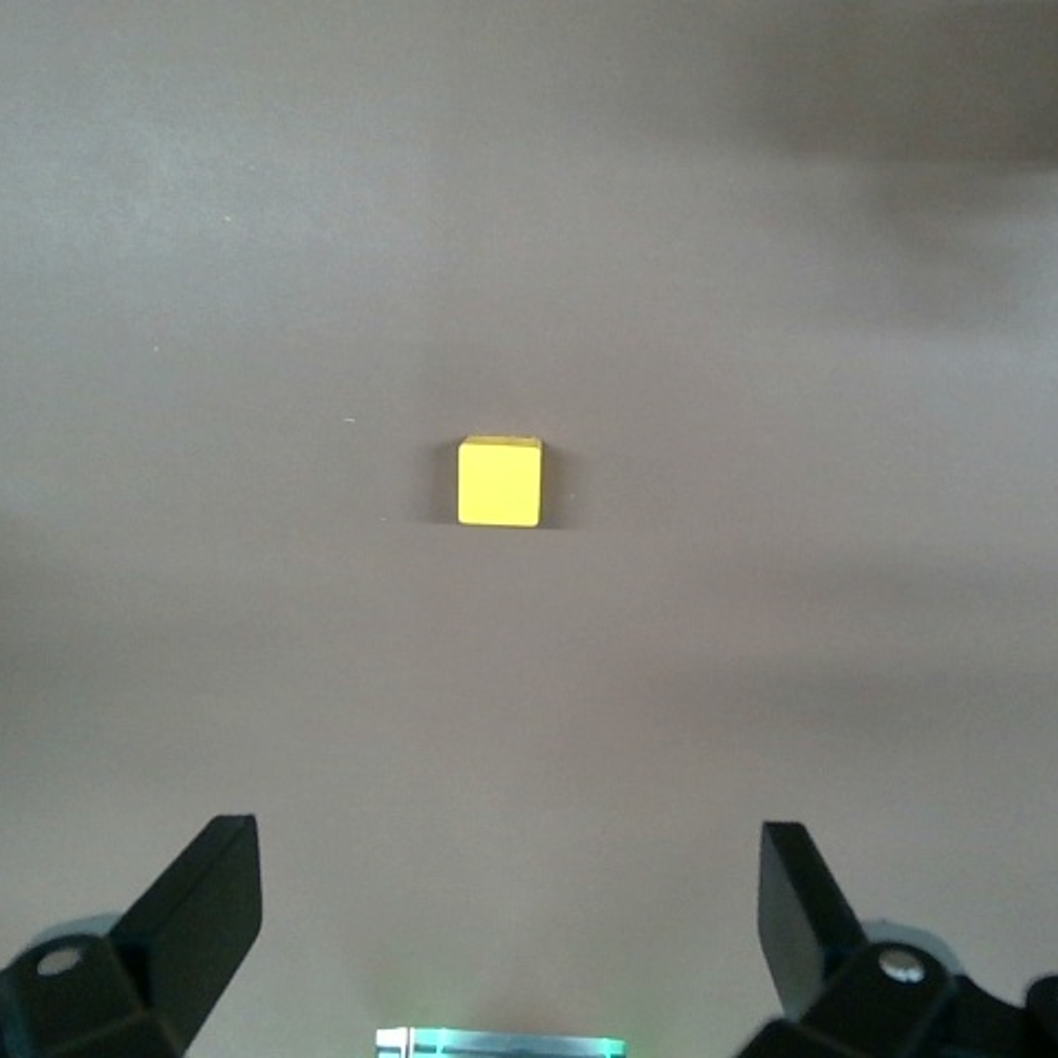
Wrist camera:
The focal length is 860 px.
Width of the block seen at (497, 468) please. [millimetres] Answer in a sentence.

To fit around the block seen at (497, 468), the fingers should spread 50 millimetres.

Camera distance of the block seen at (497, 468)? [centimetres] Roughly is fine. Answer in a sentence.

In camera coordinates, the block seen at (497, 468) has a depth of 52 centimetres.

